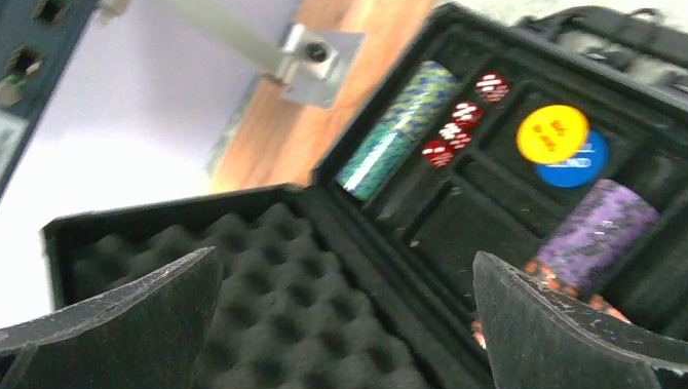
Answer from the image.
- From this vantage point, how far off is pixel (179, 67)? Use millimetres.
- ~603 mm
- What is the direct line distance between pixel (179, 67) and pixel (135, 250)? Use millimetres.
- ~335 mm
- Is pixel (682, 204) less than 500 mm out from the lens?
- yes
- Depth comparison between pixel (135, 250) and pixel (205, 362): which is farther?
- pixel (135, 250)
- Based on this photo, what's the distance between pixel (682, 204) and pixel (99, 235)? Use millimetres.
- ~407 mm
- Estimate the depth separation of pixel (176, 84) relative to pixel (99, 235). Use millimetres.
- ~263 mm
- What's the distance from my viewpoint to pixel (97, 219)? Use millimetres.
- ~345 mm
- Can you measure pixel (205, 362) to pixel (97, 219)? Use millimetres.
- ~150 mm
